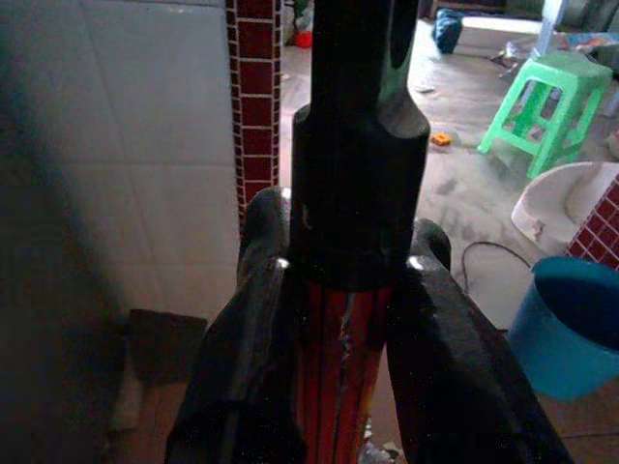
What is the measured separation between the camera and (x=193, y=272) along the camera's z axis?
31.50 inches

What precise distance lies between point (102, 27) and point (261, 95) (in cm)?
21.1

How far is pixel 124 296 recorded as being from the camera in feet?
2.761

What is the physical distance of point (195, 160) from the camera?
62.4cm

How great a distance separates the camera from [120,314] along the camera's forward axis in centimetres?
86.5

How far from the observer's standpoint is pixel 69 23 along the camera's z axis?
0.486 m

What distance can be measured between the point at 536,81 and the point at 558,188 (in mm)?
602

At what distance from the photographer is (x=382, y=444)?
0.790 meters

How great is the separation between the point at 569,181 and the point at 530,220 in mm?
216

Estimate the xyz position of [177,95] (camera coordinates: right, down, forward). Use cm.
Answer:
(-19.0, -19.0, 55.2)

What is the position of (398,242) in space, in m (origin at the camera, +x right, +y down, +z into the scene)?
(0.016, 0.002, 0.074)

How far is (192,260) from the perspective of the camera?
77.8cm

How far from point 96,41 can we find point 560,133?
1.579 meters

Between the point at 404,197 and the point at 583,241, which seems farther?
the point at 583,241

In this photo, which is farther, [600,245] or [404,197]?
[600,245]

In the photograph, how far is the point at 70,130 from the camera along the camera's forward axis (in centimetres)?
58.0

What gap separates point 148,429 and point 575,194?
4.755ft

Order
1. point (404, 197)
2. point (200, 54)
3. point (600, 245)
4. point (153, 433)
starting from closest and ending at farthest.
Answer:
point (404, 197)
point (200, 54)
point (153, 433)
point (600, 245)

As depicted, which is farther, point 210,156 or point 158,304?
point 158,304

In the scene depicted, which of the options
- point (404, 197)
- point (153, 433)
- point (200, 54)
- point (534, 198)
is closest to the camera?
point (404, 197)

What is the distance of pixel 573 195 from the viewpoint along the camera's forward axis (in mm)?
1352

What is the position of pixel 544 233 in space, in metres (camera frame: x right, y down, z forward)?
(0.730, 0.008, 1.243)

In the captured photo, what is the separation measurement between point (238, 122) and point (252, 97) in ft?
0.152
